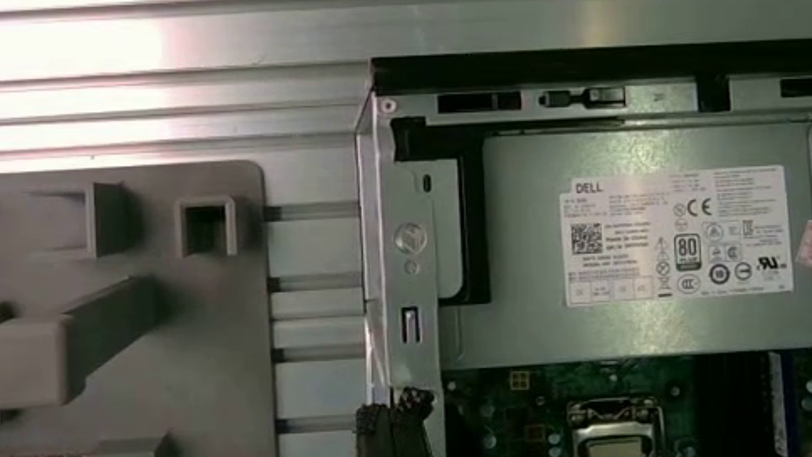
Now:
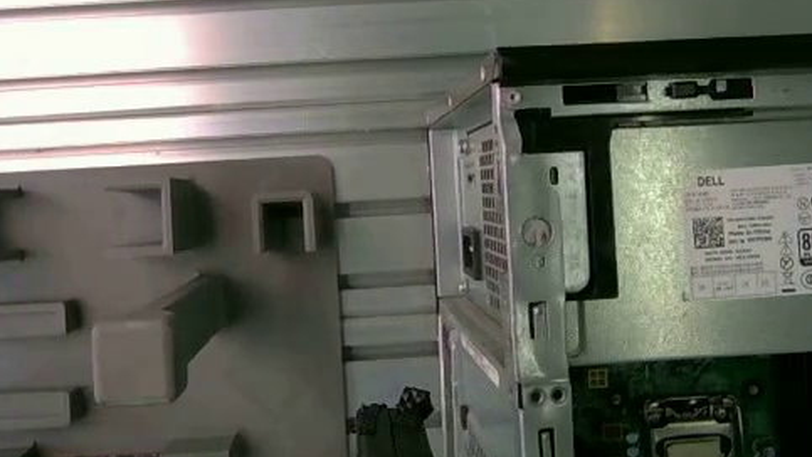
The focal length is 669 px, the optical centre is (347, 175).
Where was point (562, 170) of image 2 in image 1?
[435, 178]
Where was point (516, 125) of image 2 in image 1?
[392, 133]
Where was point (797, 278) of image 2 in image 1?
[674, 282]
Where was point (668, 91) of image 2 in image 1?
[542, 100]
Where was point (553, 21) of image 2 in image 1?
[483, 27]
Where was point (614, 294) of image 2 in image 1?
[488, 299]
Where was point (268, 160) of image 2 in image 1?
[198, 164]
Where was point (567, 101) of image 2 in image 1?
[442, 110]
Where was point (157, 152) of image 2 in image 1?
[91, 156]
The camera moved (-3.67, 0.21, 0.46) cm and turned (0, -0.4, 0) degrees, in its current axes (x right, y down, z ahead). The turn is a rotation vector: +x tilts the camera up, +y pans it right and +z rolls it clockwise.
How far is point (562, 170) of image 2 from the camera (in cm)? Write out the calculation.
Same point in image 1: (435, 178)
Lens distortion: small
With the camera's turn undone = (435, 178) rotated by (0, 0.4, 0) degrees = (440, 178)
Parallax in x = 440 - 562 = -122 px
Pixels from centre = 440 - 347 = 93 px
Depth = (focal length * move right - pixels from centre * move ahead) / parallax = (669 * (-3.67) - 93 * 0.46) / (-122) = (-2455.23 - 42.78) / (-122) = -2498.01 / (-122) = 20.5 cm
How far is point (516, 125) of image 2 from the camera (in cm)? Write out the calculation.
Same point in image 1: (392, 133)
Lens distortion: small
With the camera's turn undone = (392, 133) rotated by (0, 0.4, 0) degrees = (397, 133)
Parallax in x = 397 - 516 = -119 px
Pixels from centre = 397 - 347 = 50 px
Depth = (focal length * move right - pixels from centre * move ahead) / parallax = (669 * (-3.67) - 50 * 0.46) / (-119) = (-2455.23 - 23) / (-119) = -2478.23 / (-119) = 20.8 cm
